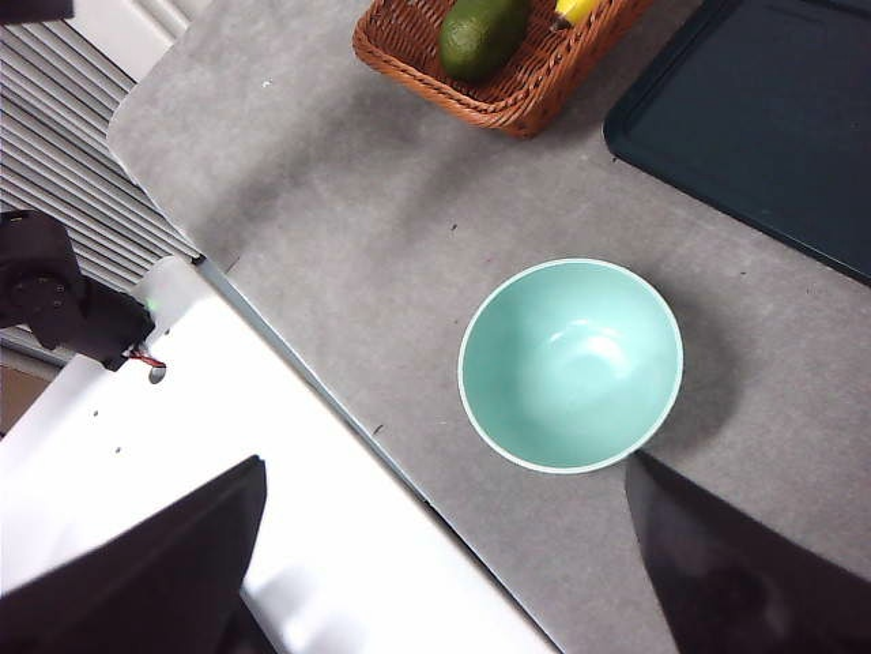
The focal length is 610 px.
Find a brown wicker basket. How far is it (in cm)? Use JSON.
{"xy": [521, 98], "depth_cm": 39.9}
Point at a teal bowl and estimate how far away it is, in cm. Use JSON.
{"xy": [569, 371], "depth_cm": 37.6}
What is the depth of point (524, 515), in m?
0.36
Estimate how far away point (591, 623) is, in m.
0.32
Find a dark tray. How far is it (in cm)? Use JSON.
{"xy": [749, 115], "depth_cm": 39.1}
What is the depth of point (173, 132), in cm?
65.4
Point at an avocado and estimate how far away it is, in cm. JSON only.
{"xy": [482, 33], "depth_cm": 45.5}
